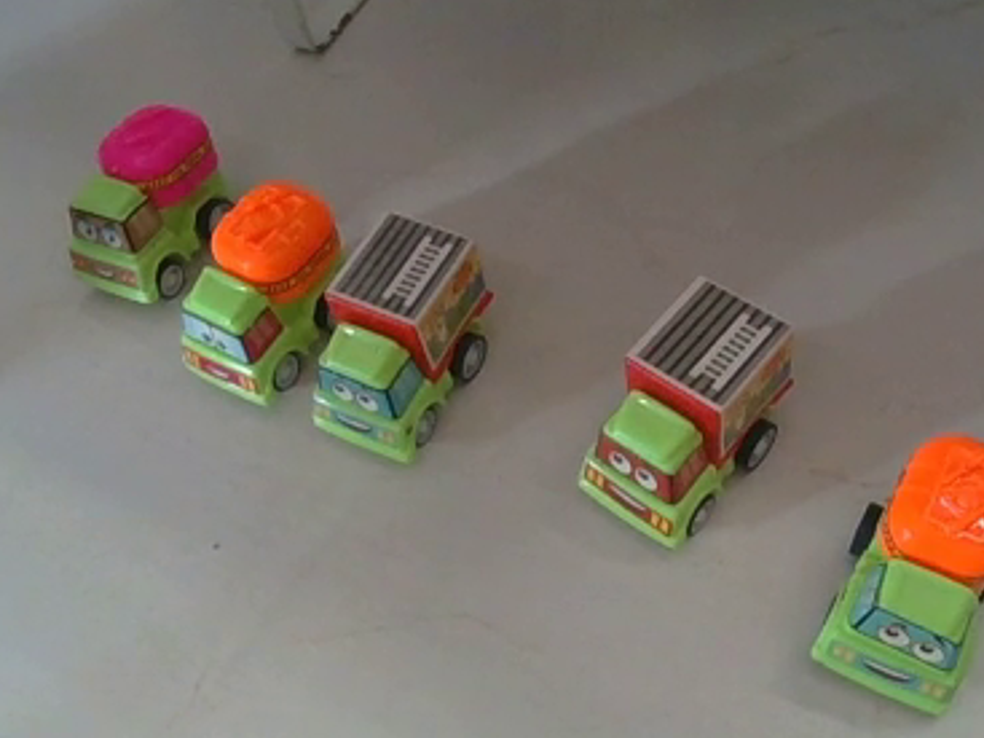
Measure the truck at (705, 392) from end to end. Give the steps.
Real size ≈ 5.7 cm
Edge pixels: (627, 522), (757, 306)
Apparent size = √((757 - 627)² + (522 - 306)²) = 252 px
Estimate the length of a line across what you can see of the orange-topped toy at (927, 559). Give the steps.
Real size ≈ 5.5 cm
Edge pixels: (875, 692), (975, 440)
Apparent size = √((975 - 875)² + (692 - 440)²) = 271 px
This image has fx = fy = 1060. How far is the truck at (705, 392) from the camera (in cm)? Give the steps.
Distance = focal length × real size / apparent size = 1060 × 5.7 / 252 = 24.0 cm
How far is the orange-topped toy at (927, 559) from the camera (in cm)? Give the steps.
Distance = focal length × real size / apparent size = 1060 × 5.5 / 271 = 21.5 cm
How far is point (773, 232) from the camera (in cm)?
29.1
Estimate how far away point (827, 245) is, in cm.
28.7
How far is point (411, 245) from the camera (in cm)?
25.2
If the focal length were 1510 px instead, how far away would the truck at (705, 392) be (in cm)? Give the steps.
Distance = focal length × real size / apparent size = 1510 × 5.7 / 252 = 34.2 cm
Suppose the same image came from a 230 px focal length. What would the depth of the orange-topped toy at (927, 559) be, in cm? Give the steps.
Distance = focal length × real size / apparent size = 230 × 5.5 / 271 = 4.7 cm
